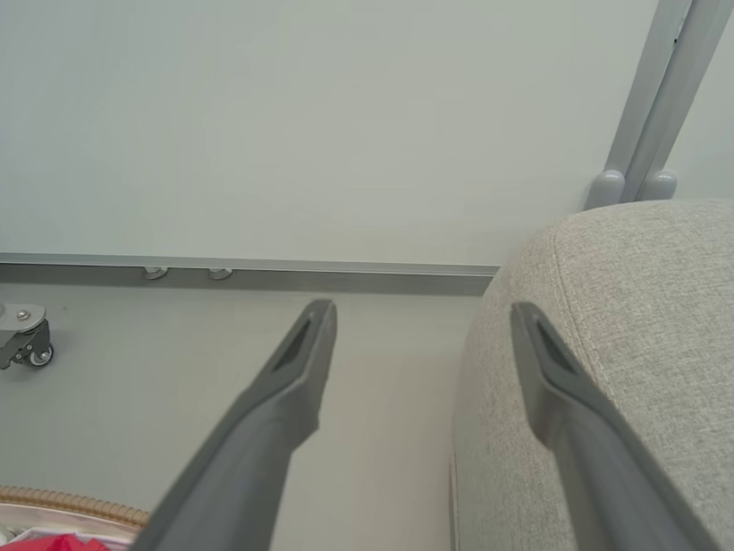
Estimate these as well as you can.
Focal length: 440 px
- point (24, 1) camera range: 45.0 centimeters.
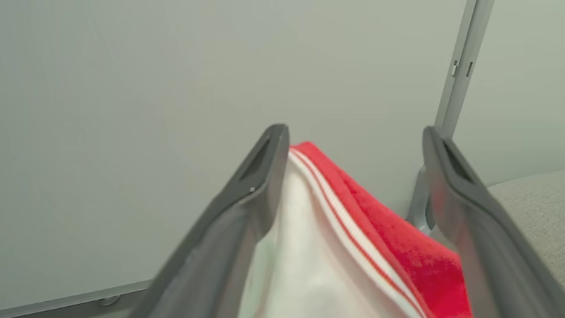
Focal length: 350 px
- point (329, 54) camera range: 56.7 centimeters.
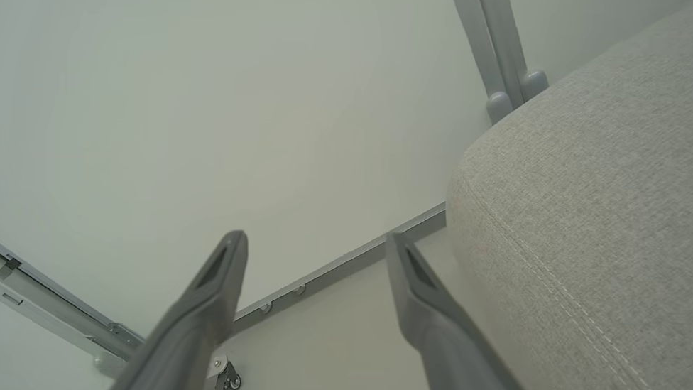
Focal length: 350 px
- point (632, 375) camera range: 18.9 centimeters.
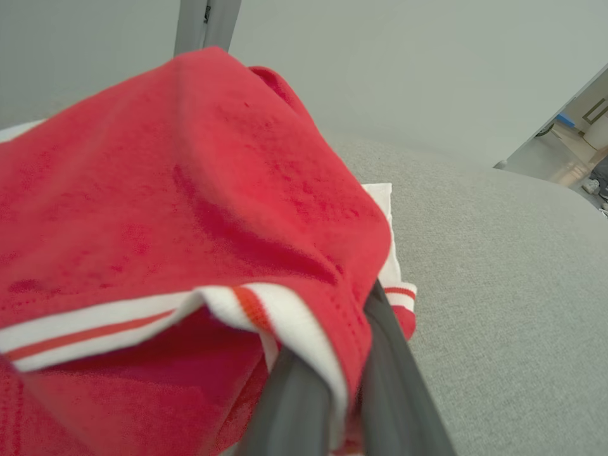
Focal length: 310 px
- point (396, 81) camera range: 62.4 centimeters.
